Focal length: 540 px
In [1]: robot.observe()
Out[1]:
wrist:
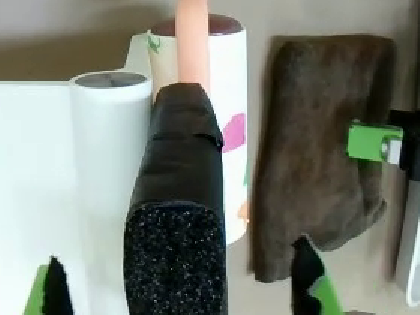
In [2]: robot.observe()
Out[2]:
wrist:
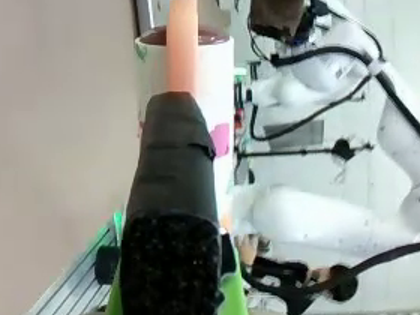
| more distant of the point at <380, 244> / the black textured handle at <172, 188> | the point at <380, 244> |
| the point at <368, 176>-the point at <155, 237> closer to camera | the point at <155, 237> |
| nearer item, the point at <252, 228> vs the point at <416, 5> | the point at <252, 228> |
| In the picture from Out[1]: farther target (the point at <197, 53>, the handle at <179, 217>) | the point at <197, 53> |
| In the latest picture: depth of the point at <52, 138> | 557 mm |
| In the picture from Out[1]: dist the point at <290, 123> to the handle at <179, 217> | 249 mm |
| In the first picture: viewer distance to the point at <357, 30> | 394 mm |
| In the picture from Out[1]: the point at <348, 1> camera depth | 377 mm |
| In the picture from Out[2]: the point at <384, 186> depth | 3796 mm |
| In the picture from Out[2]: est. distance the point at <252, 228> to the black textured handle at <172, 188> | 1035 mm |
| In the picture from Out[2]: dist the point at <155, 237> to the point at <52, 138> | 483 mm |
